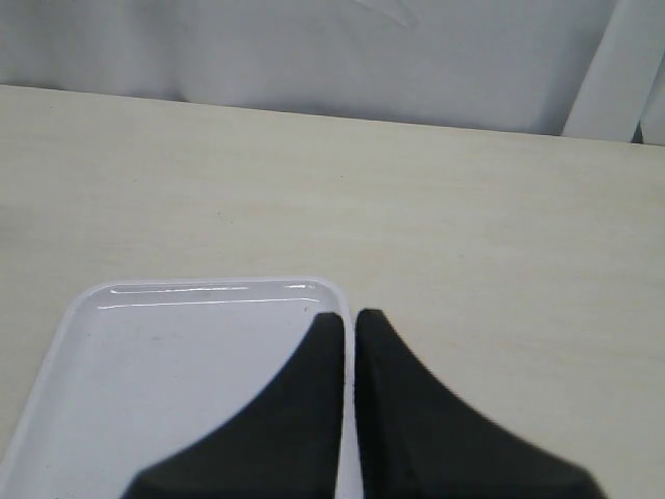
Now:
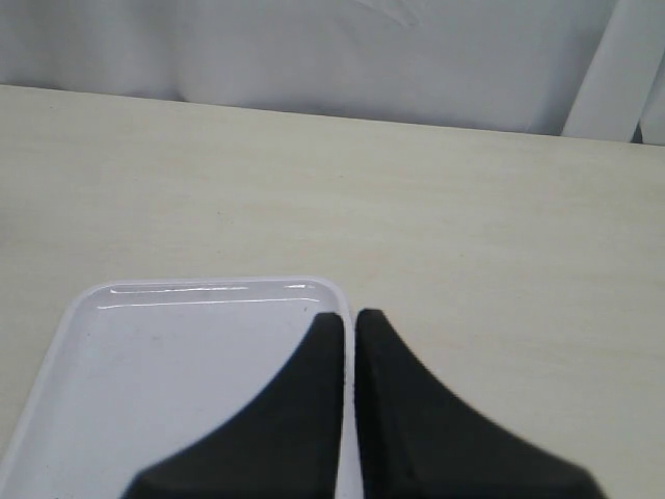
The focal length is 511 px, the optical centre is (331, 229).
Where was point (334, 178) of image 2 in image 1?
[334, 178]
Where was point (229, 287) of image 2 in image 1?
[229, 287]
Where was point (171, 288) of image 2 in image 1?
[171, 288]
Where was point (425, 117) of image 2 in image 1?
[425, 118]
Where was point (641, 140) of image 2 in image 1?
[641, 141]
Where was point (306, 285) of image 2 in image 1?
[306, 285]
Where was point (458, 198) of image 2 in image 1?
[459, 198]
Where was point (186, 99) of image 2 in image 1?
[186, 99]
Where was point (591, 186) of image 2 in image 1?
[592, 186]
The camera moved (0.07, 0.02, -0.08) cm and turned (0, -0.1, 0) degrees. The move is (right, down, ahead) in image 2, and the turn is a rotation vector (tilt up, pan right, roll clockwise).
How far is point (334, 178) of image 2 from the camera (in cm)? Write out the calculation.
Same point in image 1: (334, 178)
Lens distortion: small
With the camera's turn undone = (334, 178) rotated by (0, 0.1, 0) degrees = (335, 178)
Shift in x = 335 − 334 = 1 px, too small to triangulate
Depth by eye ≈ 55.3 cm
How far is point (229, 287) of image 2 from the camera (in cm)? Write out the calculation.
Same point in image 1: (229, 287)
Lens distortion: small
With the camera's turn undone = (229, 287) rotated by (0, 0.1, 0) degrees = (230, 287)
Shift in x = 230 − 229 = 1 px, too small to triangulate
Depth by eye ≈ 39.4 cm
